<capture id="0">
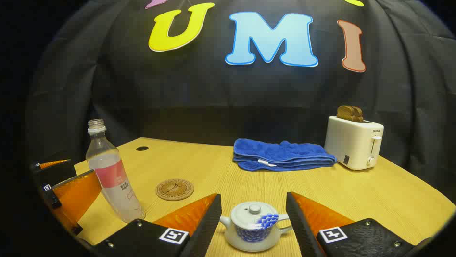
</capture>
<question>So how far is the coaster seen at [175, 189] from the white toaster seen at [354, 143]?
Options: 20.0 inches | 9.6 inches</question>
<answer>20.0 inches</answer>
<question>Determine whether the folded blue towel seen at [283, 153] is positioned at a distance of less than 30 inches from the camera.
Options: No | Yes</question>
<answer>Yes</answer>
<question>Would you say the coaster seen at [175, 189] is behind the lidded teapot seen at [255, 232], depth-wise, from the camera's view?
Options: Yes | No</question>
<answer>Yes</answer>
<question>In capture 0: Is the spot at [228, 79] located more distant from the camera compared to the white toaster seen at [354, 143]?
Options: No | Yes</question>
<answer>Yes</answer>
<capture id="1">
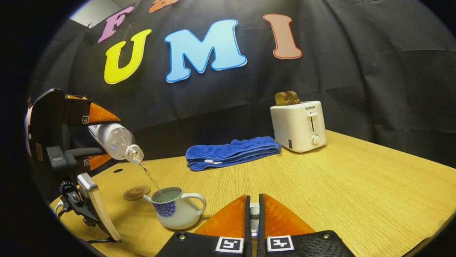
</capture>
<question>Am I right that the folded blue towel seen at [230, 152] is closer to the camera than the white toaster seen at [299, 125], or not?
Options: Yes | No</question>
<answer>No</answer>
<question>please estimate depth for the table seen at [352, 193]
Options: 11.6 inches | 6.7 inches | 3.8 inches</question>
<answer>6.7 inches</answer>
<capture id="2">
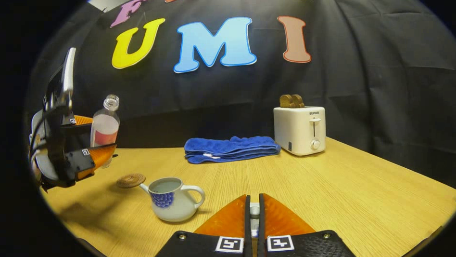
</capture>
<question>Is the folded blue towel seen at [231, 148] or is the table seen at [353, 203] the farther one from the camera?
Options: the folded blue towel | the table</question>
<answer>the folded blue towel</answer>
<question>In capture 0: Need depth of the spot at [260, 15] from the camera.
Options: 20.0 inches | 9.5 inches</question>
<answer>20.0 inches</answer>
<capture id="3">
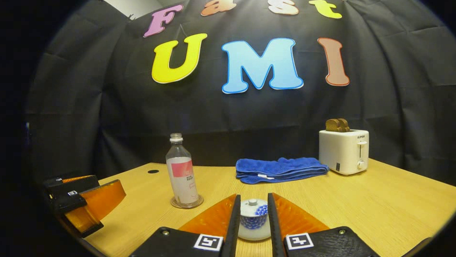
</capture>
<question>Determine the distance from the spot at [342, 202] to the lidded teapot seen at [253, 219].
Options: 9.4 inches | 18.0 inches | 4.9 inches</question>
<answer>9.4 inches</answer>
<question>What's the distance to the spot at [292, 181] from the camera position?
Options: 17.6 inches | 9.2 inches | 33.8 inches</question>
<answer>17.6 inches</answer>
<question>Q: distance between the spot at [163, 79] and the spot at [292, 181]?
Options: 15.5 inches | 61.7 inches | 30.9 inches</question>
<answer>30.9 inches</answer>
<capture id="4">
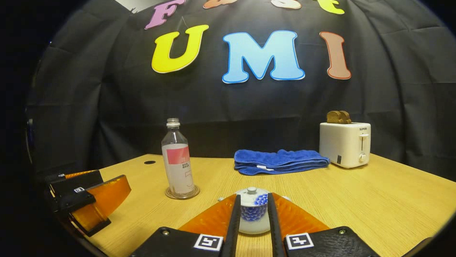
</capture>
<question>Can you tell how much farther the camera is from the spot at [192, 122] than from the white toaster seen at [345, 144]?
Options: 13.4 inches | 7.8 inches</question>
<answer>13.4 inches</answer>
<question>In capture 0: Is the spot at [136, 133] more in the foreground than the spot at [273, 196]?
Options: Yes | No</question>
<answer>No</answer>
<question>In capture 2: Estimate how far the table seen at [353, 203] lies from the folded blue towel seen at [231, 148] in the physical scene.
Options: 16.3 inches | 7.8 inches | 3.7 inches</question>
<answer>16.3 inches</answer>
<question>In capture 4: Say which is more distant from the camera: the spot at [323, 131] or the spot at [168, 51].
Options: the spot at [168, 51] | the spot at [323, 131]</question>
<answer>the spot at [168, 51]</answer>
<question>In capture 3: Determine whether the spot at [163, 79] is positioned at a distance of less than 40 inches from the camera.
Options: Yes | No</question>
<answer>Yes</answer>
